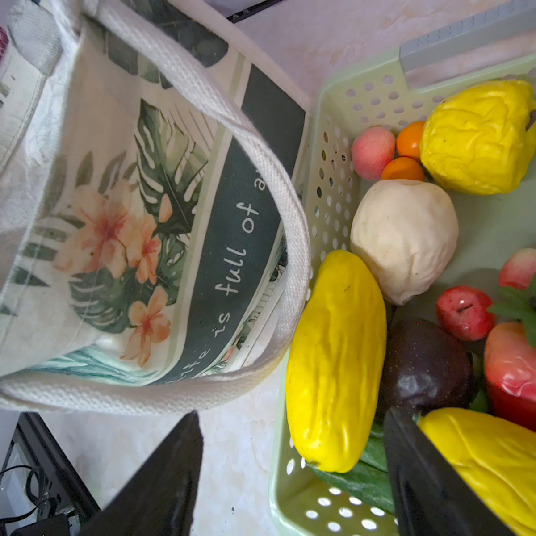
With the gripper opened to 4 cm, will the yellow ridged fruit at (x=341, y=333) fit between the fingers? no
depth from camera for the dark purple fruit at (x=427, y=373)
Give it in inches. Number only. 6.6
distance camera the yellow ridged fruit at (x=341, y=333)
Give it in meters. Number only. 0.170
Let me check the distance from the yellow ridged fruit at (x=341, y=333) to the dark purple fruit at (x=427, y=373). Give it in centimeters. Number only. 5.2
